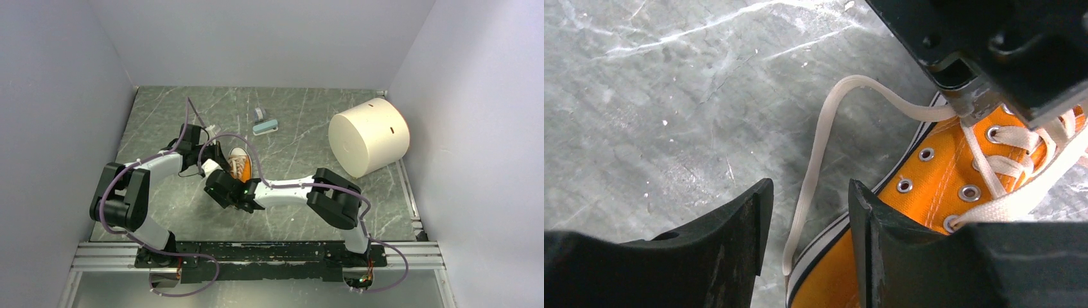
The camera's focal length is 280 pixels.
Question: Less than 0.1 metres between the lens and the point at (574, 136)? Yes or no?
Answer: no

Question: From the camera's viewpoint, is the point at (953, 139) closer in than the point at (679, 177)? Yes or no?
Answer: yes

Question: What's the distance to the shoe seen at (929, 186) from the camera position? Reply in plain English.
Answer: The camera sees the shoe seen at (929, 186) at a depth of 0.134 metres.

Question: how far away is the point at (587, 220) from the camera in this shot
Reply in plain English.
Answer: The z-distance from the camera to the point at (587, 220) is 0.162 metres.

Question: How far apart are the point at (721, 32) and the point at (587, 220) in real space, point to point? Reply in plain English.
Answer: The vector from the point at (721, 32) to the point at (587, 220) has a length of 0.135 metres.

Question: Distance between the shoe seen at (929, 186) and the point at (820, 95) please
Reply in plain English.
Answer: The point at (820, 95) lies at a distance from the shoe seen at (929, 186) of about 0.083 metres.

